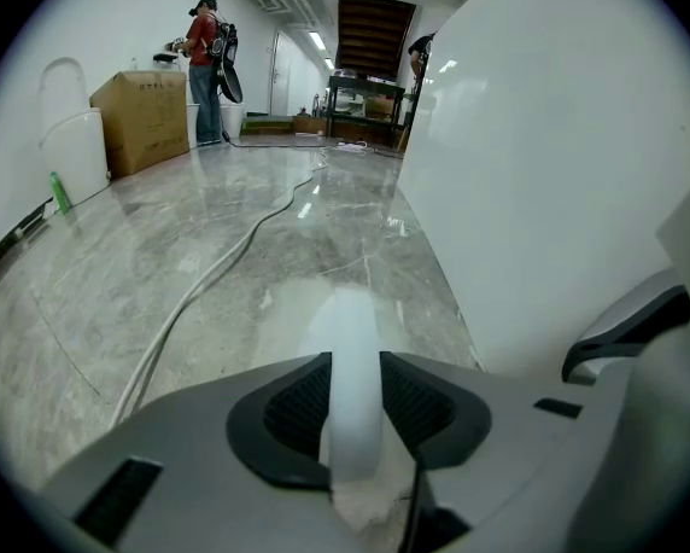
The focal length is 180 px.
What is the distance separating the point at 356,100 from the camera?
2.292 meters

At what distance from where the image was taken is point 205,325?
0.165m

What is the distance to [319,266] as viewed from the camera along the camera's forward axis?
25.1 cm

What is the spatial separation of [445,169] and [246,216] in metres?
0.401

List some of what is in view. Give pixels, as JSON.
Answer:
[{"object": "cardboard box", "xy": [145, 117]}, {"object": "person", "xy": [204, 68]}, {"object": "white tub wall", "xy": [549, 176]}]

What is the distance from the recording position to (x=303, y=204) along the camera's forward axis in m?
0.393

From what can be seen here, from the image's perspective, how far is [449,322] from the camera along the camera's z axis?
205 millimetres

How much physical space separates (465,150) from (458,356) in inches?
12.22

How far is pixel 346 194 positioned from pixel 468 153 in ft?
1.050

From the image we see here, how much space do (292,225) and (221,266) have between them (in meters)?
0.144

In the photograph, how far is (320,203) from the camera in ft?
1.340

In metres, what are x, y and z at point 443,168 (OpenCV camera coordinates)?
(0.193, -0.213, 0.296)

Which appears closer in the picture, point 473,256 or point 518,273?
point 518,273

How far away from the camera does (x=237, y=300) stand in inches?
7.65

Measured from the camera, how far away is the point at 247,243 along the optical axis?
27.0cm

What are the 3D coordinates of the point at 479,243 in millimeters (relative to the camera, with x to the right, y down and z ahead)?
(173, -41, 197)

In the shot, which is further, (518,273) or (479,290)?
(479,290)

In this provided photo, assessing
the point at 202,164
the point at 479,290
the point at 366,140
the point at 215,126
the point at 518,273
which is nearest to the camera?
the point at 518,273
